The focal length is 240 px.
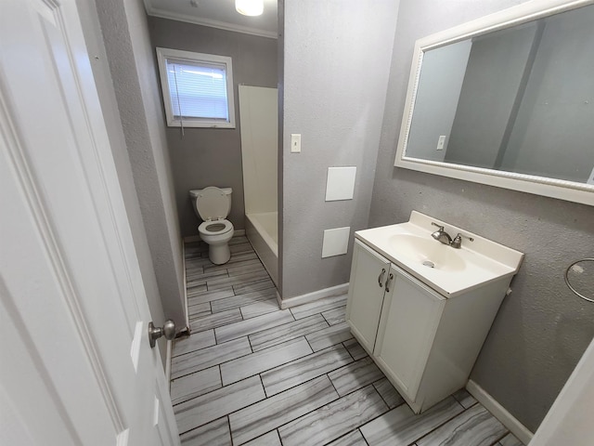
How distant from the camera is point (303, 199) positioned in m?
1.75

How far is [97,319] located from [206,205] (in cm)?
258

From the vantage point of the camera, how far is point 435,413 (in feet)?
4.36

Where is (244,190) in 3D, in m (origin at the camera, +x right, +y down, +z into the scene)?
(-0.68, -0.43, 3.14)

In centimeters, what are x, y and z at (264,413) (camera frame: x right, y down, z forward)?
(-17, 102, 130)

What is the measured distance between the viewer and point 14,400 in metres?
0.22

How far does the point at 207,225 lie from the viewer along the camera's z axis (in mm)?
2736

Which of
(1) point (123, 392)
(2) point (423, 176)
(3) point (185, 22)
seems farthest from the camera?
(3) point (185, 22)

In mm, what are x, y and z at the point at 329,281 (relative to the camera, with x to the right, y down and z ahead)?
(284, 515, 2137)

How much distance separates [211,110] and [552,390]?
337 cm

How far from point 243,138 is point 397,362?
2669 millimetres

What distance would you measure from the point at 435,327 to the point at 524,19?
1378 mm

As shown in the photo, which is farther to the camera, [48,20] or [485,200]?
[485,200]

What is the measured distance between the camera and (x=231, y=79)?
2.66 m

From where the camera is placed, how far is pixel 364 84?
64.7 inches

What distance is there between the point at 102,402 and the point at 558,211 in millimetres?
1561

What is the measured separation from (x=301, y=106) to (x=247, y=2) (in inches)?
32.1

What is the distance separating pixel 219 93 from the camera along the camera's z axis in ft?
8.87

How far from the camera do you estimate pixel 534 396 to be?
45.7 inches

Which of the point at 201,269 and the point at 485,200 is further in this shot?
the point at 201,269

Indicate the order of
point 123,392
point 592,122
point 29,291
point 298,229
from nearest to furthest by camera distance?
1. point 29,291
2. point 123,392
3. point 592,122
4. point 298,229

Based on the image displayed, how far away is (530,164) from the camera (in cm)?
107

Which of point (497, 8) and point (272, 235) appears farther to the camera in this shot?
point (272, 235)
